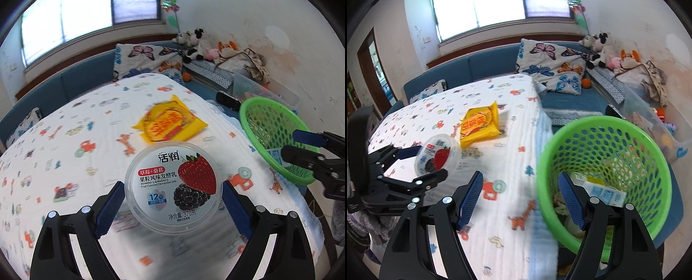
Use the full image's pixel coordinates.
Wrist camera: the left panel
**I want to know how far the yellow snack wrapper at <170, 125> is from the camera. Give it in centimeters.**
~19.8 centimeters

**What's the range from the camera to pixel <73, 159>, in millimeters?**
~186 millimeters

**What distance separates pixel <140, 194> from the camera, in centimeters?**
~10.4 centimeters

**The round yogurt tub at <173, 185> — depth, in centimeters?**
~10.9 centimeters

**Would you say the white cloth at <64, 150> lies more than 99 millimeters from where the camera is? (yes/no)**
yes

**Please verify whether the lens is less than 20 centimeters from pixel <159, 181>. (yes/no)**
yes

